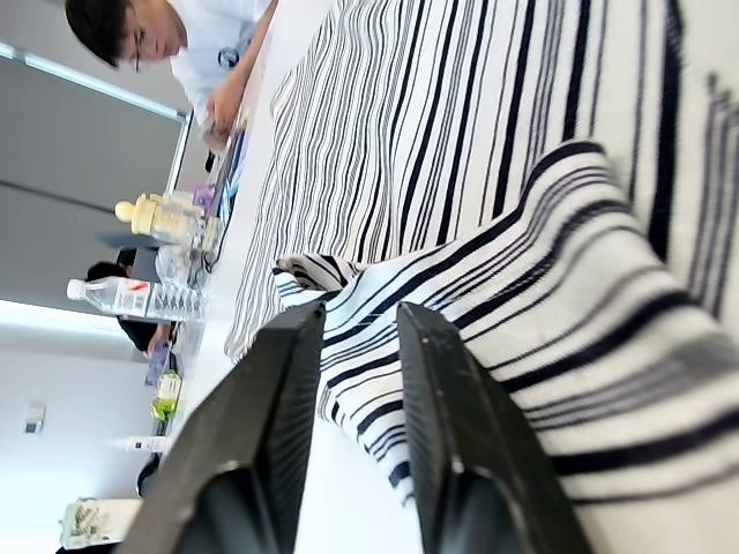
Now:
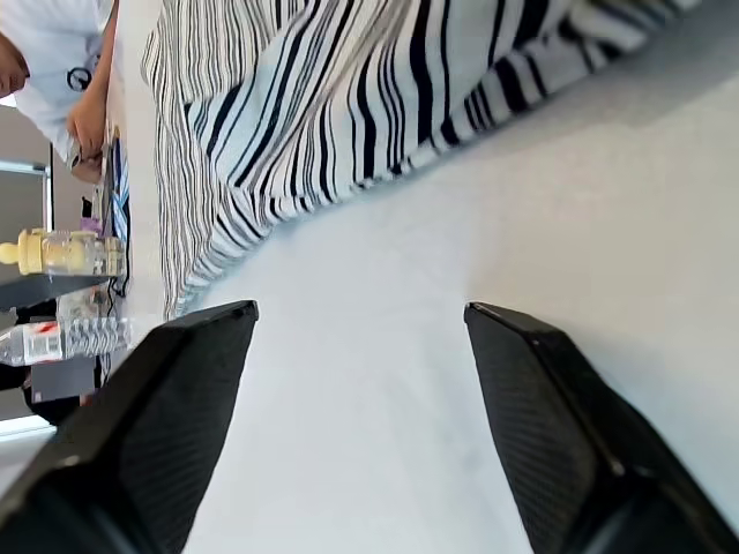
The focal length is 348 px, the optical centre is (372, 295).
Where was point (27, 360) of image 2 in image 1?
[114, 310]
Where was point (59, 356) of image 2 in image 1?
[141, 314]
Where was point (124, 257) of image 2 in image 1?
[219, 240]
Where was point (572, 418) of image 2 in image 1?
on the gripper
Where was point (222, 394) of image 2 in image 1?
on the gripper
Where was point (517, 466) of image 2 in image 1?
on the gripper
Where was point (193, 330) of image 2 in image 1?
on the gripper
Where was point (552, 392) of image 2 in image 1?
on the gripper
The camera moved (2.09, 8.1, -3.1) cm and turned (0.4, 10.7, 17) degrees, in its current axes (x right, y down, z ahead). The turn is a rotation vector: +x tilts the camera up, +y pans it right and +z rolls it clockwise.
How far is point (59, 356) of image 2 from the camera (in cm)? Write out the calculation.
In image 1: (141, 314)
Lens distortion: small
Corrected for the turn = (141, 314) rotated by (-0.4, -10.7, -17) degrees = (53, 408)
Shift in y = 408 - 356 = 52 px
Pixels from centre = 408 - 295 = 113 px
Depth = (focal length × move down - pixels from centre × move ahead) / shift = (348 × 8.1 - 113 × (-3.1)) / 52 = (2818.8 - (-350.3)) / 52 = 3169.1 / 52 = 60.9 cm
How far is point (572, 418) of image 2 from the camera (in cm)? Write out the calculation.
In image 1: it moves with the camera, so can't triangulate
Depth by eye ≈ 5.4 cm
